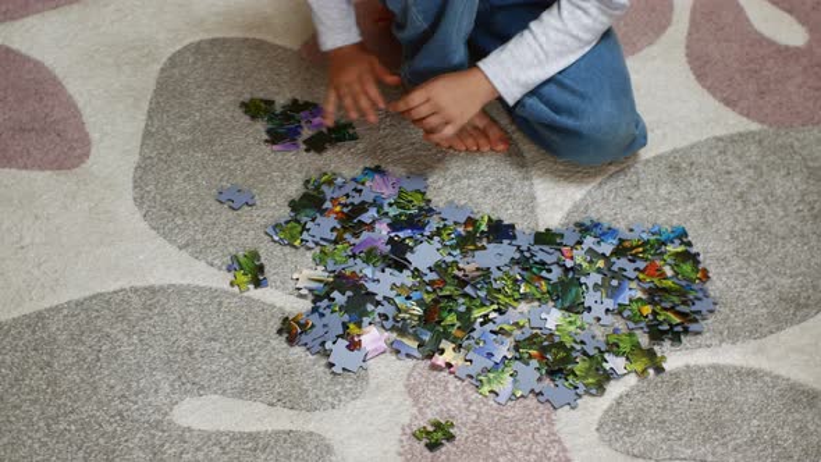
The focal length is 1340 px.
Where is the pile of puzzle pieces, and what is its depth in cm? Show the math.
Position in the image: (484, 288)
Edges: (267, 230), (702, 326)
Span in pixels = sqrt((702 - 267)^2 + (326 - 230)^2) = 445 px
Physical span: about 51.0 cm
Depth = focal length * physical span / span in pixels = 1340 * 51.0 / 445 = 153.6 cm
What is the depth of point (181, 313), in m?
1.520
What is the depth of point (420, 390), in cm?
147.4
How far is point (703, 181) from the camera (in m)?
1.684
